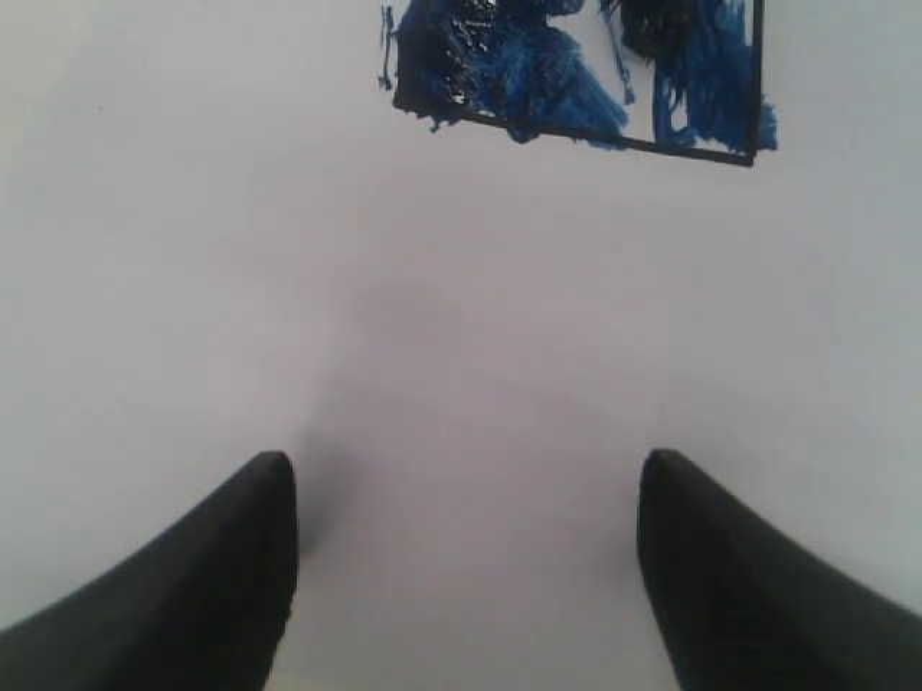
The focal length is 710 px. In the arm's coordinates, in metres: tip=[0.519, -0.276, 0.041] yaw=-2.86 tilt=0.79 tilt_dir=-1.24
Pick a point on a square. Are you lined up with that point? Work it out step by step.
Square: at (576, 71)
Spot straight below the gripper: (470, 511)
Offset right in the image ≈ 0.025 m
Offset up in the image ≈ 0.099 m
Image right, in the arm's axes = (cos(yaw), sin(yaw)) = (cos(-2.86), sin(-2.86)) = (-0.961, -0.278)
Image up, in the arm's axes = (-sin(yaw), cos(yaw)) = (0.278, -0.961)
Move = offset right * image right + offset up * image up = 0.025 * (-0.961, -0.278) + 0.099 * (0.278, -0.961) = (0.003, -0.102) m
Target = tip + move = (0.519, -0.276) + (0.003, -0.102) = (0.522, -0.378) m
Distance to move = sqrt(0.003^2 + (-0.102)^2) = 0.102 m
Lined up (within 0.02 m)? 0.102 >= 0.02, so no
